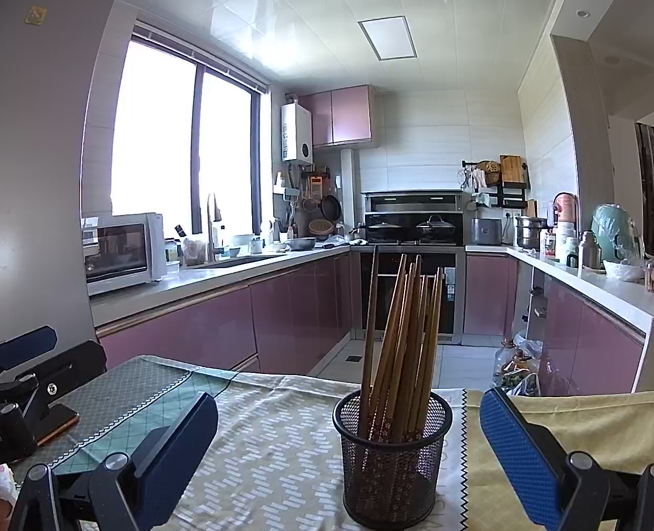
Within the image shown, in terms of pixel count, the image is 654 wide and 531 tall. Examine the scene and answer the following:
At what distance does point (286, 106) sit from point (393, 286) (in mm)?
1808

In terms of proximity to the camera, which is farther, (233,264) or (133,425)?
(233,264)

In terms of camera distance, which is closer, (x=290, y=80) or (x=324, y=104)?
(x=290, y=80)

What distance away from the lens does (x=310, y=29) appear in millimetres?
1734

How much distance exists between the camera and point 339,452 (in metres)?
0.298

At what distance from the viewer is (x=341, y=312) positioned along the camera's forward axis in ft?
8.358

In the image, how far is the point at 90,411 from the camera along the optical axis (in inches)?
14.07

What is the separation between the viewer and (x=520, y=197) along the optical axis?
2498 mm

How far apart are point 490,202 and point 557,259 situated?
1414 millimetres

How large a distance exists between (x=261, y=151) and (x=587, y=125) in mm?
2389

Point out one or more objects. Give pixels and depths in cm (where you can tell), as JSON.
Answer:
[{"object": "mesh holder", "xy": [391, 462]}, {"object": "oven", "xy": [393, 298]}, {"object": "patterned tablecloth", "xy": [261, 520], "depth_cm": 20.7}, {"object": "microwave", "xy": [121, 251], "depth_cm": 93.4}]

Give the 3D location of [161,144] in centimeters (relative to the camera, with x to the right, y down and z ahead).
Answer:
(-97.2, -73.7, 163.4)

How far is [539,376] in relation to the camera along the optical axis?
3.912 ft

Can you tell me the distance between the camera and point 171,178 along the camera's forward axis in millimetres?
1741

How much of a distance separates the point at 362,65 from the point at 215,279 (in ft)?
7.109

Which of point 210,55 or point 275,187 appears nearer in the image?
point 210,55

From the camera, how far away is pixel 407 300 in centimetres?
28.2

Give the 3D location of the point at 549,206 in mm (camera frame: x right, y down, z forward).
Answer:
(1373, -416, 1657)
